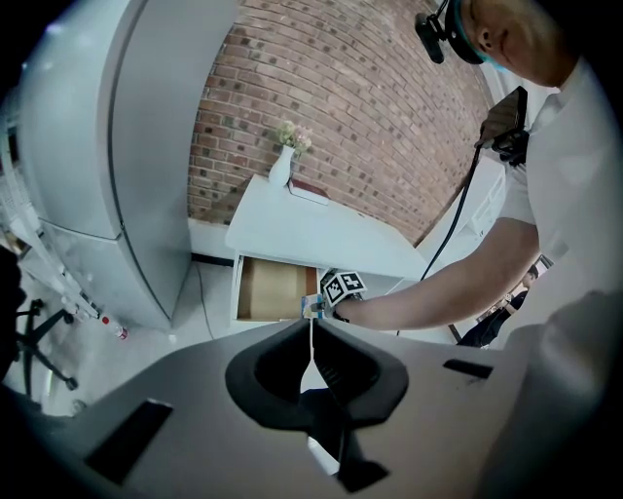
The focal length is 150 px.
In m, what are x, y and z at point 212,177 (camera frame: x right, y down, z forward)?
(-0.595, -0.419, 0.730)

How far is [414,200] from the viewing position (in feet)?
3.97

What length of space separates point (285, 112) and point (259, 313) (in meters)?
0.96

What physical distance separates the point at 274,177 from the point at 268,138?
229 millimetres

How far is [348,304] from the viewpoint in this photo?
342mm

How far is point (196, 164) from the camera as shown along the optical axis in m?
0.65

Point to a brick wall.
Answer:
(342,106)

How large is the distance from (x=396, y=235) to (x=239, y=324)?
50.97 inches

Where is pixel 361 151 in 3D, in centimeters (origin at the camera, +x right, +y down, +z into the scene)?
(31.6, -62.5, 82.6)

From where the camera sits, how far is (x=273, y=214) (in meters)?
0.52

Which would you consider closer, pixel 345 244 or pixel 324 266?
pixel 324 266

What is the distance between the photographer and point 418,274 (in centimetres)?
75.8

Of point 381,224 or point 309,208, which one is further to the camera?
point 381,224

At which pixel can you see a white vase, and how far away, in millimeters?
(280, 167), 701 millimeters

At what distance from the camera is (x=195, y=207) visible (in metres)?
0.81

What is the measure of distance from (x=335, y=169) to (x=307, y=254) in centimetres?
70.5

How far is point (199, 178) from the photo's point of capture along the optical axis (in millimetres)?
705

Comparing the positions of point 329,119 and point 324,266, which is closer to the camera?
point 324,266

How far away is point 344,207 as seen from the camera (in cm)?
103.1
